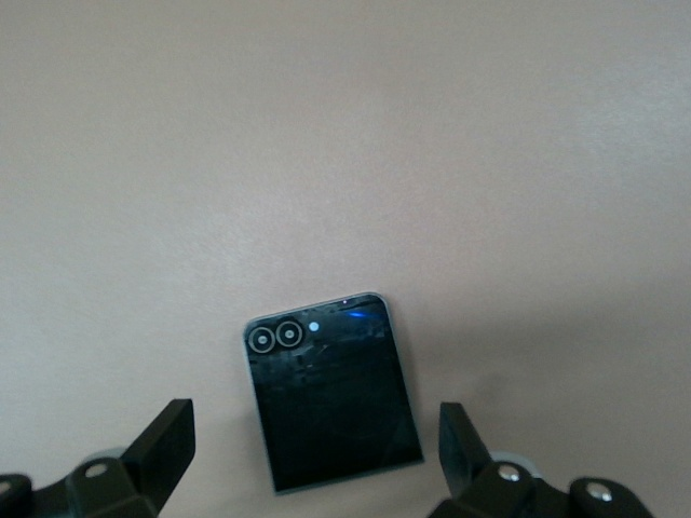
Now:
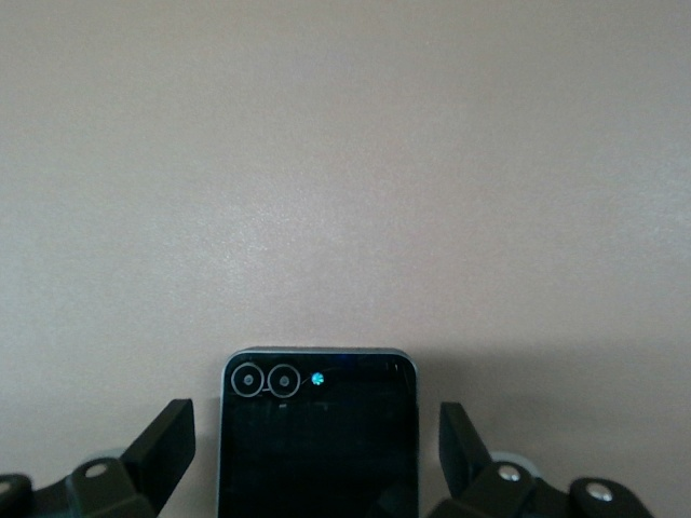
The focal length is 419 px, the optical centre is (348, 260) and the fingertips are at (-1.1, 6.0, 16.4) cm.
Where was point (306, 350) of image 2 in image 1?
[300, 308]
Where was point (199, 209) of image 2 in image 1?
[192, 222]
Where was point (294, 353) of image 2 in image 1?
[292, 312]
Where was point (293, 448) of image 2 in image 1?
[308, 384]
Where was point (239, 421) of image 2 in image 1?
[263, 371]
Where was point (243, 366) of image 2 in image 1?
[256, 330]
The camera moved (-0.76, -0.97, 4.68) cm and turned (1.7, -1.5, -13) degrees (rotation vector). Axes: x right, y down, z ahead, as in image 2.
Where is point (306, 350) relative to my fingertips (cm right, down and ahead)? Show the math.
Same point in image 1: (300, 308)
Lens distortion: small
With the camera's turn undone = (300, 308) rotated by (-1.7, 1.5, 13) degrees = (300, 310)
Shift in y = 310 − 350 = -40 px
Pixels from centre = 310 − 260 = 50 px
Depth = (focal length × move down − pixels from centre × move ahead) / shift = (419 × (-0.97) − 50 × 4.68) / (-40) = (-406.43 − 234) / (-40) = -640.43 / (-40) = 16.0 cm
Right of the camera = (x − centre x) × depth / focal length = (306 − 348) × 16.0 / 419 = -1.6 cm
Down from the camera = (y − centre y) × depth / focal length = (350 − 260) × 16.0 / 419 = 3.4 cm
Offset = (right, down, depth) − fingertips = (-1.6, 3.4, 16.0) − (-1.1, 6.0, 16.4) = (-0.5, -2.6, -0.4) cm
Would closing now pinch that exact spot? no
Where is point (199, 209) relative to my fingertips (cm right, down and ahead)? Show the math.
Same point in image 1: (192, 222)
Lens distortion: small
With the camera's turn undone = (192, 222) rotated by (-1.7, 1.5, 13) degrees = (216, 202)
Shift in x = 216 − 199 = 17 px
Pixels from centre = 216 − 348 = -132 px
Depth = (focal length × move right − pixels from centre × move ahead) / shift = (419 × (-0.76) − (-132) × 4.68) / 17 = (-318.44 − (-617.76)) / 17 = 299.32 / 17 = 17.6 cm
Right of the camera = (x − centre x) × depth / focal length = (199 − 348) × 17.6 / 419 = -6.3 cm
Down from the camera = (y − centre y) × depth / focal length = (209 − 260) × 17.6 / 419 = -2.1 cm
Offset = (right, down, depth) − fingertips = (-6.3, -2.1, 17.6) − (-1.1, 6.0, 16.4) = (-5.2, -8.1, 1.2) cm
Would closing now pinch that exact spot? no
